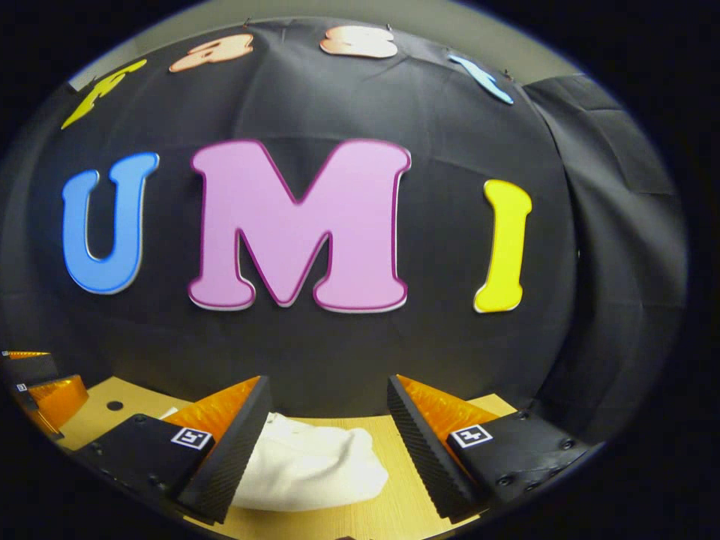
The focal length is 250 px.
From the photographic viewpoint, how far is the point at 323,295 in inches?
13.94

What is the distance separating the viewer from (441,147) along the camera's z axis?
369 millimetres

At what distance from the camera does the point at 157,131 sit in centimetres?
25.3

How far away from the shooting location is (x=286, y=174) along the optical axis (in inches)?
12.48

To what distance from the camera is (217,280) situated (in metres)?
0.317

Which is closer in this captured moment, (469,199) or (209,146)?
(209,146)

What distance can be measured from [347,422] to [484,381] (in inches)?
13.49

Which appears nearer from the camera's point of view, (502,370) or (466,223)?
(466,223)

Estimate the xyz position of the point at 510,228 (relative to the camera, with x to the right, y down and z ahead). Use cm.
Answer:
(31.1, -9.7, 41.7)

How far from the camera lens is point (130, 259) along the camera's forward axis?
0.896 ft

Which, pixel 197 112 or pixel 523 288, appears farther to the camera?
pixel 523 288

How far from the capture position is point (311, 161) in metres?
0.323

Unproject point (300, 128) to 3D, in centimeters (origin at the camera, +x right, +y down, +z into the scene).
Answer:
(-8.7, -26.0, 31.6)

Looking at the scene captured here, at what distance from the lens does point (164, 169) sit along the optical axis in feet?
0.882

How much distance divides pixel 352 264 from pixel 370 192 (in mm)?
126

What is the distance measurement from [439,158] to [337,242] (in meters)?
0.254

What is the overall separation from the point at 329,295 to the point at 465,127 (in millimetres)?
465
